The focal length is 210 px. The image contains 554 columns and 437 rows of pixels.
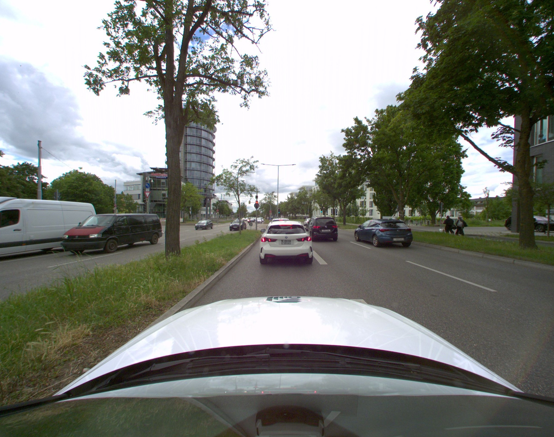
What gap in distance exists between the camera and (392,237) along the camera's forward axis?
9.72m

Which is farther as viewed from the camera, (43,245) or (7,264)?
(43,245)

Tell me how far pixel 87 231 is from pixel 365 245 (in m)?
14.0

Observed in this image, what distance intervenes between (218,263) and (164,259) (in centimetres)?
146

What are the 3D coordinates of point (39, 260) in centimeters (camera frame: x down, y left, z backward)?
(167, 964, -864)

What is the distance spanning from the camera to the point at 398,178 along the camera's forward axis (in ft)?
56.2

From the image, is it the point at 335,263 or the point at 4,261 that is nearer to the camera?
the point at 335,263

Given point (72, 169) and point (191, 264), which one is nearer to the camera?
point (191, 264)

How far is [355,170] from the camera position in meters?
19.7

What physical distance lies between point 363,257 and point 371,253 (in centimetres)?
103

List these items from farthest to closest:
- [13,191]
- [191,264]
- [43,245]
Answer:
1. [13,191]
2. [43,245]
3. [191,264]

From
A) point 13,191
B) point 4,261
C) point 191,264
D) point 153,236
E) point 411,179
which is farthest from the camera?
point 13,191

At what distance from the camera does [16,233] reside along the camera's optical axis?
29.1ft

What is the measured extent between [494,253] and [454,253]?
1.20m

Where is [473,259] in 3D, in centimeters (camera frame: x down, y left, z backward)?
(143, -697, -726)

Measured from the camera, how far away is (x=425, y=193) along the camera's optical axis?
32.1 m

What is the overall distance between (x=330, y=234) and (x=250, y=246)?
4977 mm

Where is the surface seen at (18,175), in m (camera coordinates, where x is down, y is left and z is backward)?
(-11.32, 68.56, -56.53)

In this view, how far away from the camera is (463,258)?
7.53 m

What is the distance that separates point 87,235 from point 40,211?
221cm

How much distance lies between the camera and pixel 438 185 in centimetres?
2817

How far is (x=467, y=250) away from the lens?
8.32 m

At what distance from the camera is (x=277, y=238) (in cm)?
658
